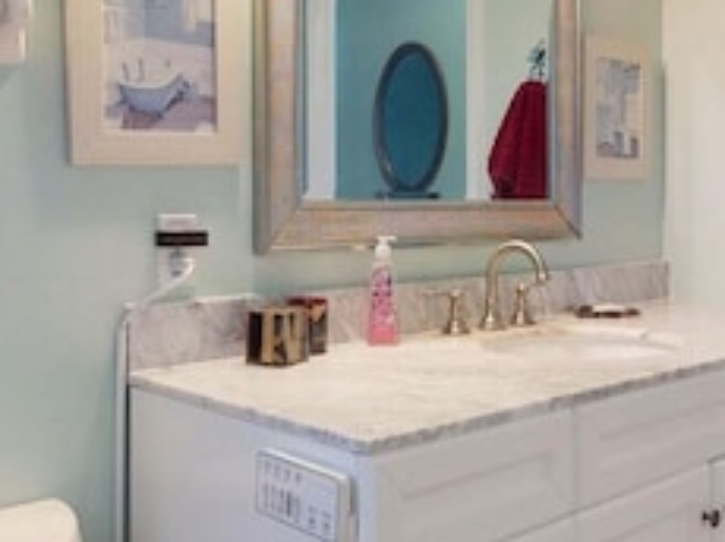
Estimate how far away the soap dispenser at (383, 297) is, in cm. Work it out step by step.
Edge pixels: (382, 236), (381, 345)
Real span ≈ 20.5 cm
Apparent span = √((382 − 381)² + (345 − 236)²) = 109 px
Focal length ≈ 930 px
Distance = focal length × real span / apparent span = 930 × 20.5 / 109 = 174.9 cm
